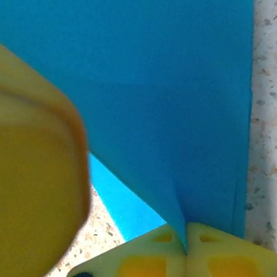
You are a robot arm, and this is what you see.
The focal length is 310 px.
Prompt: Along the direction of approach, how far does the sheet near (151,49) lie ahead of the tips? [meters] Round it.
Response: 0.03 m

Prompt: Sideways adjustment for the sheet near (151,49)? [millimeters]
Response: left: 11 mm

